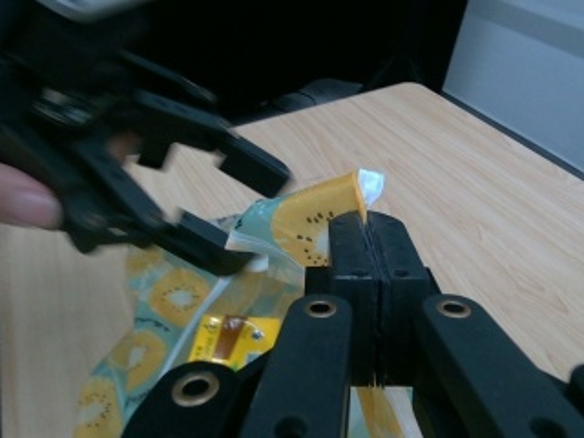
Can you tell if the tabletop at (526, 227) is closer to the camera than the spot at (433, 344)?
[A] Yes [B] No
[B]

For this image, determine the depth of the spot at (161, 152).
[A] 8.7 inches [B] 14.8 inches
[A]

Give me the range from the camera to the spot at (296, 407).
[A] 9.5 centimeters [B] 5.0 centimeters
[B]

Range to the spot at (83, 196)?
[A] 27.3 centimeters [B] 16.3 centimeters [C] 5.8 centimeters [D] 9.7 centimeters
[B]

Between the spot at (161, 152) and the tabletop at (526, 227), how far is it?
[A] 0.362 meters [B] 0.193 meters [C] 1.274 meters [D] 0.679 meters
[A]

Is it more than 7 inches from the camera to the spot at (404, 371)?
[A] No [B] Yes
[A]

